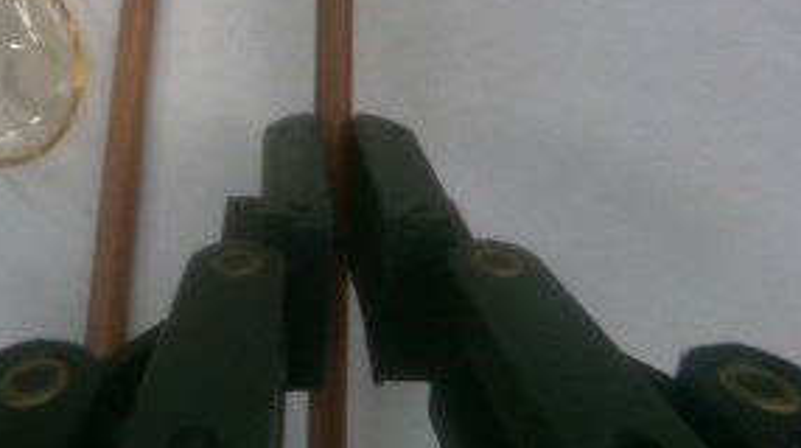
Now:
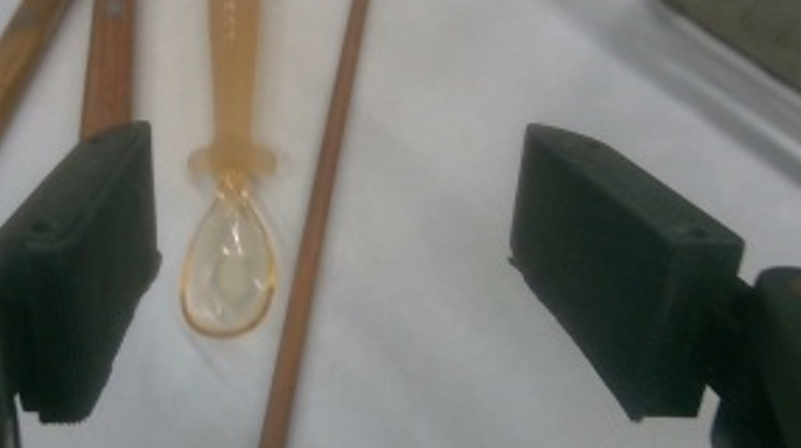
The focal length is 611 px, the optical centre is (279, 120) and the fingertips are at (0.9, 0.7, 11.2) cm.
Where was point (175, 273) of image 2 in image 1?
out of view
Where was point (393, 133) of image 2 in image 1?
out of view
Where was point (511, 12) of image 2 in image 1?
out of view
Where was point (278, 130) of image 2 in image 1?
out of view
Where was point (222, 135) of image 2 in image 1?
out of view
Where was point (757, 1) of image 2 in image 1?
out of view
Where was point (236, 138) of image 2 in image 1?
out of view
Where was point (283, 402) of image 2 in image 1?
[117, 231]
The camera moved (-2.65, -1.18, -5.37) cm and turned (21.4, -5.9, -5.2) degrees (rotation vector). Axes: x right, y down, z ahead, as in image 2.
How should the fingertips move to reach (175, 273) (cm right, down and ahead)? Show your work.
Match in image 1: out of view, so can't triangulate
Depth by eye ≈ 18.8 cm
Right of the camera = (x - centre x) × depth / focal length = (175 - 279) × 18.8 / 611 = -3.2 cm
Down from the camera = (y - centre y) × depth / focal length = (273 - 120) × 18.8 / 611 = 4.7 cm
From the fingertips = (right, down, depth) - fingertips = (-3.2, 4.7, 18.8) - (0.9, 0.7, 11.2) = (-4.1, 4.0, 7.6) cm
Between the fingers? no
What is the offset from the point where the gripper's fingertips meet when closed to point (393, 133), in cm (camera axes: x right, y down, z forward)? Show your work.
Match in image 1: out of view, so can't triangulate
Depth by eye ≈ 19.6 cm
Right of the camera = (x - centre x) × depth / focal length = (393 - 279) × 19.6 / 611 = 3.7 cm
Down from the camera = (y - centre y) × depth / focal length = (133 - 120) × 19.6 / 611 = 0.4 cm
From the fingertips = (right, down, depth) - fingertips = (3.7, 0.4, 19.6) - (0.9, 0.7, 11.2) = (2.8, -0.3, 8.4) cm
Between the fingers? no
